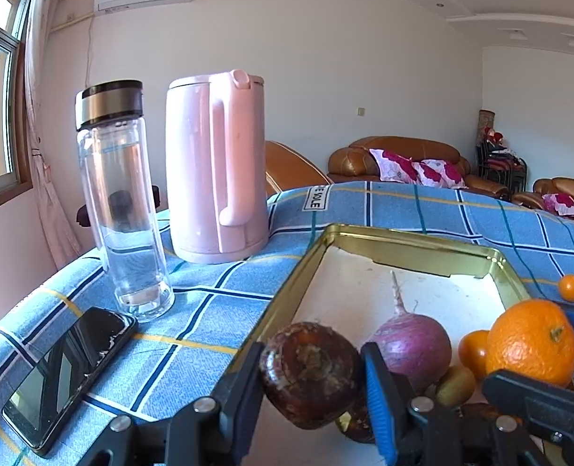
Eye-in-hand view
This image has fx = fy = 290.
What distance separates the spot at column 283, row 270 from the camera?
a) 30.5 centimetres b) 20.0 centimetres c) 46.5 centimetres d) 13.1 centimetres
a
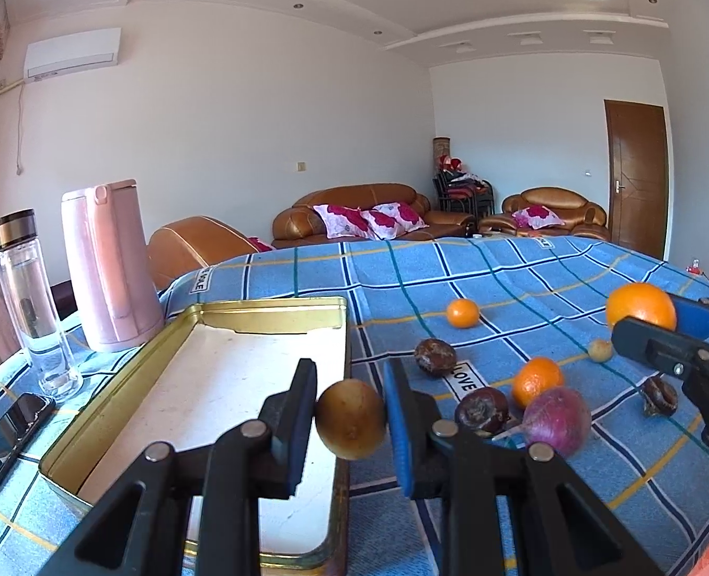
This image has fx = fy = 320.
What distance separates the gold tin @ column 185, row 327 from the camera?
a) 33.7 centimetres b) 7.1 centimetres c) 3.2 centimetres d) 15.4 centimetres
a
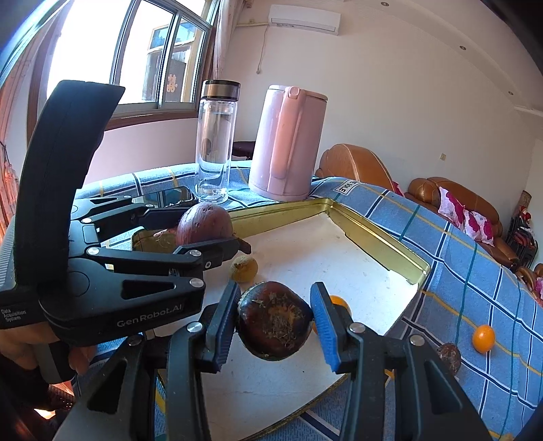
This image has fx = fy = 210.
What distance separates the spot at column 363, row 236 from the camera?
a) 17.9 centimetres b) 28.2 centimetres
b
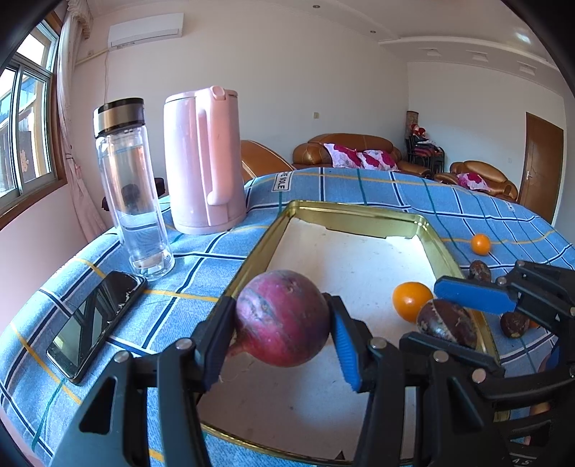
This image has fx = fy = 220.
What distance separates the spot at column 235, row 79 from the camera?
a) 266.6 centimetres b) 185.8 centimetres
b
